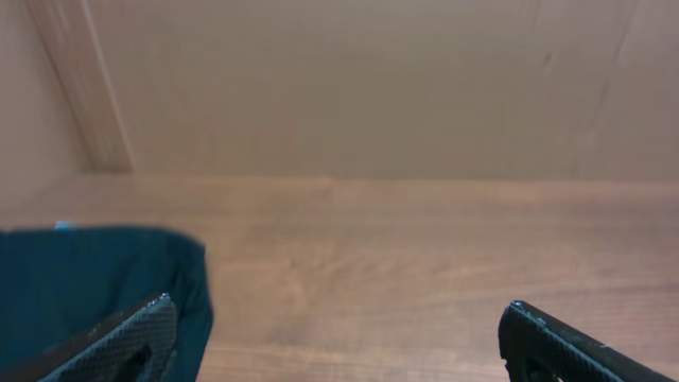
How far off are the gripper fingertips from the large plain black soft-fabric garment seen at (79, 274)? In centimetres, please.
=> roughly 35.8 centimeters
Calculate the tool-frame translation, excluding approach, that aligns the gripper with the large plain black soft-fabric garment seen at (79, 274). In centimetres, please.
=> left: 25.9 centimeters, down: 15.0 centimeters
